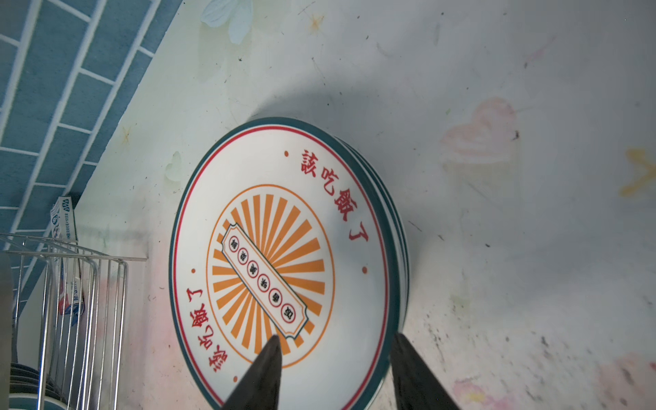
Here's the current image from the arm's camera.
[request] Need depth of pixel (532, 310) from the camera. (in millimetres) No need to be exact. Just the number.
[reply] 113
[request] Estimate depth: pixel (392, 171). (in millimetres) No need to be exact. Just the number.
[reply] 148
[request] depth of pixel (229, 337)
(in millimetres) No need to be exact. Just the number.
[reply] 166
